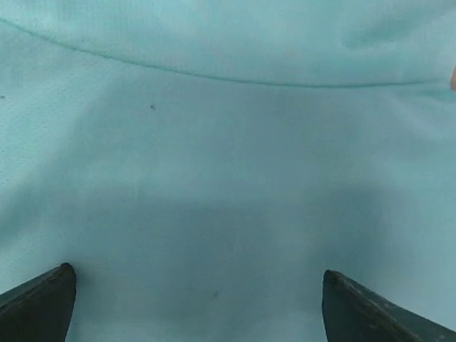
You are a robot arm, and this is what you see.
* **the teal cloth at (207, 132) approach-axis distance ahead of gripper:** 1.6 inches.
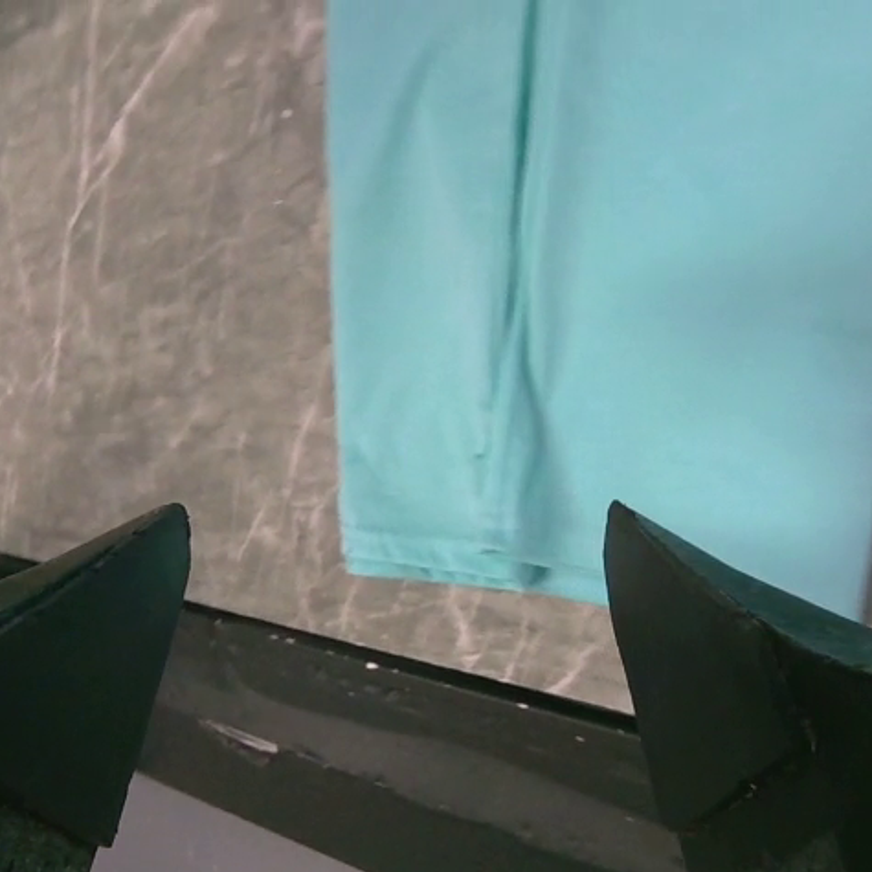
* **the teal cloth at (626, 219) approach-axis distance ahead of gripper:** 5.8 inches.
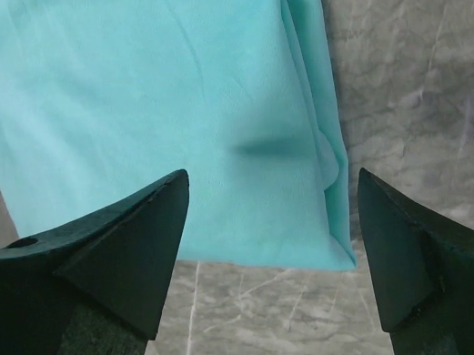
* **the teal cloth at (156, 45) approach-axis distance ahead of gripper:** 2.7 inches.
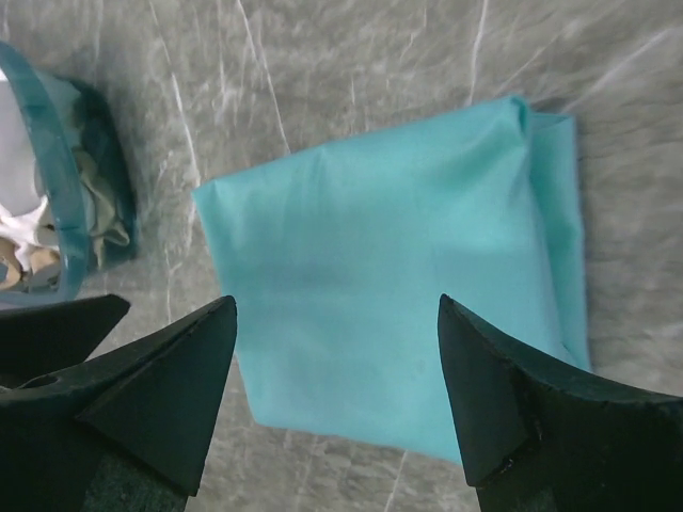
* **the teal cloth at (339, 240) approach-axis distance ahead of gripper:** 3.4 inches.
